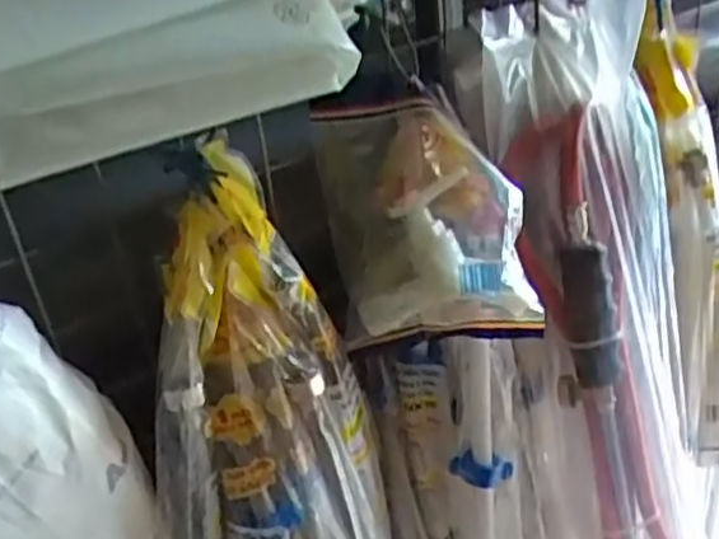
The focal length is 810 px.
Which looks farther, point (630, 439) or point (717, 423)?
point (717, 423)

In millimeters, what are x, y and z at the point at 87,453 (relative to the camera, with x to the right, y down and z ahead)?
(-151, 102, 457)

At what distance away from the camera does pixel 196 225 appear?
18.22 inches

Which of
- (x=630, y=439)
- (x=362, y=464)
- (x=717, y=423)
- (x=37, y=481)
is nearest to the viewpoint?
(x=37, y=481)

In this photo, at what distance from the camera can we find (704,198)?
0.670 metres

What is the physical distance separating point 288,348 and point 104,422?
11.2 cm

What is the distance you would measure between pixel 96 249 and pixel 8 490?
0.139 meters

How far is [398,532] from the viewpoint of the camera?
66.3 centimetres

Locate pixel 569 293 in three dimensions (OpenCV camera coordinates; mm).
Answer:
(152, 17, 583)

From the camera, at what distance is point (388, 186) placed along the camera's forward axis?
1.731ft

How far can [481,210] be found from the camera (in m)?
0.524

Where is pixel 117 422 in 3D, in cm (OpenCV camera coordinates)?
(-14.2, 9.0, 48.4)

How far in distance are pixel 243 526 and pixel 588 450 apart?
11.04 inches

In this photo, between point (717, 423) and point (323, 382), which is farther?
point (717, 423)

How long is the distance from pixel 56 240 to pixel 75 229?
15mm

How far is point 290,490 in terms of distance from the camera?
0.504 m

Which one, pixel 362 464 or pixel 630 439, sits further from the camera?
pixel 630 439

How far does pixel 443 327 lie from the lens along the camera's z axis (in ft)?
1.734

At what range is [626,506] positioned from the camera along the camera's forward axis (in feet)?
2.062

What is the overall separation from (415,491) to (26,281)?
1.119ft

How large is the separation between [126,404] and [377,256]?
0.601ft

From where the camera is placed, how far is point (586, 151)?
1.832 feet

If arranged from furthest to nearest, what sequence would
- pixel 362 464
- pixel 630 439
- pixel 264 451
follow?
pixel 630 439
pixel 362 464
pixel 264 451
